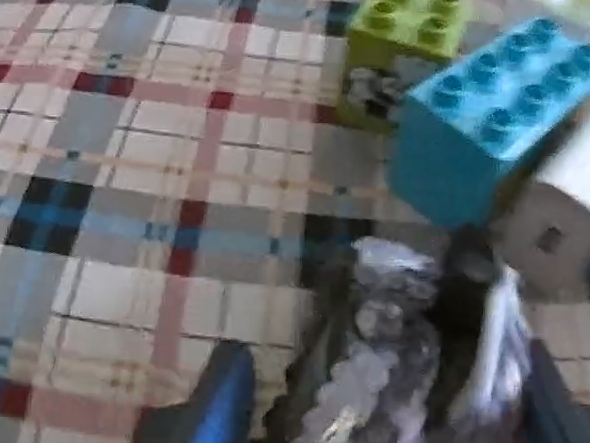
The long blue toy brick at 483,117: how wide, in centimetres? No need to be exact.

3 cm

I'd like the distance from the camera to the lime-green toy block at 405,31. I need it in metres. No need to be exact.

0.17 m

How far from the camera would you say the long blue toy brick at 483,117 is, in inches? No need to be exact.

6 in

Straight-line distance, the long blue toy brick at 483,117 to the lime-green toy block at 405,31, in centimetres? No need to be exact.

4 cm

